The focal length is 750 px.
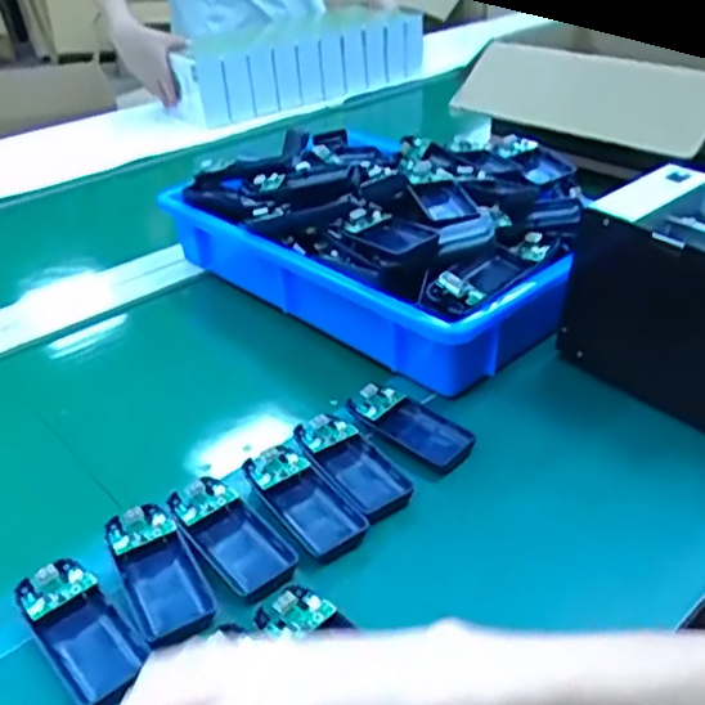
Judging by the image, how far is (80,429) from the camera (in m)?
0.658

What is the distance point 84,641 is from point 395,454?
241mm

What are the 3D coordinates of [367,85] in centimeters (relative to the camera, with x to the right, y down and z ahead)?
(2.8, -49.9, 140.2)

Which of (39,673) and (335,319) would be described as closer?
(39,673)

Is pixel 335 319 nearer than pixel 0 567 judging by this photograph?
No

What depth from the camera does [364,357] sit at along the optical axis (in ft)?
2.256

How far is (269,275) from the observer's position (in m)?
0.726

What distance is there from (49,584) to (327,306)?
0.325m

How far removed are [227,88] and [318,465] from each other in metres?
0.902

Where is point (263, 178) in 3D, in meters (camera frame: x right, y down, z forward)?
(-0.090, -0.175, 0.751)

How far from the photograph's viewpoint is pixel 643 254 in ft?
1.810

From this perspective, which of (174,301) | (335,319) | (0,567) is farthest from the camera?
(174,301)

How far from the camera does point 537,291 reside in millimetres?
616

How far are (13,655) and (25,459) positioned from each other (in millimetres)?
230

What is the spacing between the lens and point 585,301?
0.604 m

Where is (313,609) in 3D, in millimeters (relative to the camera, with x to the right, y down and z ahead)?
(-23, 151, 441)

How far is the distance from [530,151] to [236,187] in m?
0.315

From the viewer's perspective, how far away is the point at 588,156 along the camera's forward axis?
990mm

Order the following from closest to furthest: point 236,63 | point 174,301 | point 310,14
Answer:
point 174,301
point 236,63
point 310,14

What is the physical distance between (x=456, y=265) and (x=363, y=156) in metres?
0.284

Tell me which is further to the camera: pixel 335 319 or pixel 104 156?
pixel 104 156

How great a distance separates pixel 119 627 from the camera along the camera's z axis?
0.440 meters

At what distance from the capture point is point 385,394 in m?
0.600
